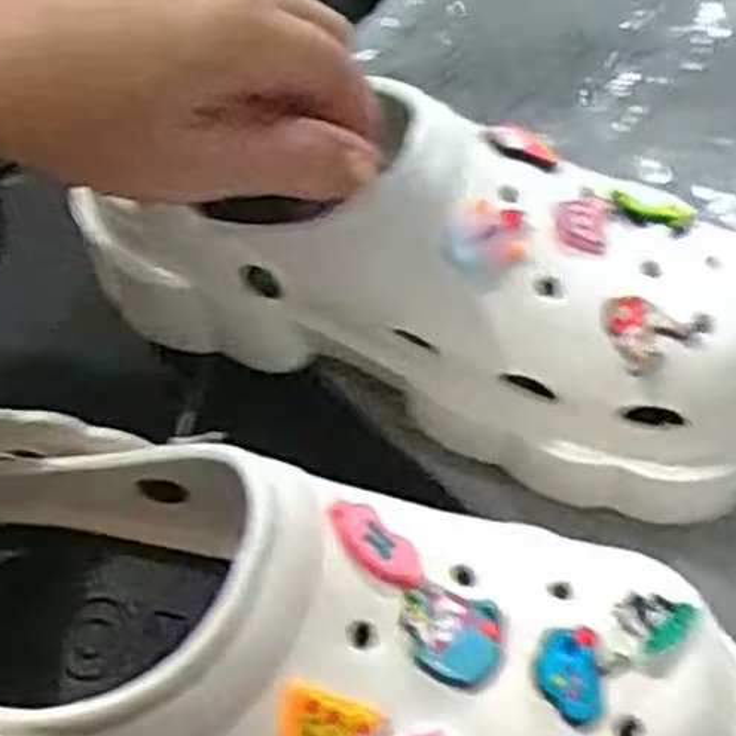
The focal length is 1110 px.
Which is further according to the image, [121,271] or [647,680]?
[121,271]

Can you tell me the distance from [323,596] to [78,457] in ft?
0.297

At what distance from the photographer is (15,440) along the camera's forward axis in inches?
12.89

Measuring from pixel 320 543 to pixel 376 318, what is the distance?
0.314 ft

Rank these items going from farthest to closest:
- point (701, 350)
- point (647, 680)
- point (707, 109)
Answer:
point (707, 109), point (701, 350), point (647, 680)

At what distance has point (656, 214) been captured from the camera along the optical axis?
1.211 feet

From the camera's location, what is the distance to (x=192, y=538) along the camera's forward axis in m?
0.350

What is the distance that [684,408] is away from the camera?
1.121 feet

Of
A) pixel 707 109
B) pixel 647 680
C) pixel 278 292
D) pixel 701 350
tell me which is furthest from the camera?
pixel 707 109

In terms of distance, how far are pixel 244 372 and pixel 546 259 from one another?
0.455ft

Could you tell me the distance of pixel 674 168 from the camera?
18.41 inches

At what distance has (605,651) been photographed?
286 mm

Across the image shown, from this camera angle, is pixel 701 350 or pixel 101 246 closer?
pixel 701 350

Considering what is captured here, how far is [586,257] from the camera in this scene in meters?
0.351

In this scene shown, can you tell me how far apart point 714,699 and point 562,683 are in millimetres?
42

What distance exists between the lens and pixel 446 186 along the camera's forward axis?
344mm

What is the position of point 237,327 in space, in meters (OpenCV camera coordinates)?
(-0.047, -0.015, 0.407)

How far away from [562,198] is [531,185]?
0.012m

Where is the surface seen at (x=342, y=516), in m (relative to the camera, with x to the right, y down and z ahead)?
(-0.007, 0.039, 0.294)

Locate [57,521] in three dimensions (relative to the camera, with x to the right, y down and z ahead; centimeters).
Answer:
(-9.6, 4.7, 35.1)

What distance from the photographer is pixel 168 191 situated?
313 millimetres

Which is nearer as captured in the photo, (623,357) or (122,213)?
(623,357)

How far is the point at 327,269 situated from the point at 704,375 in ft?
0.402
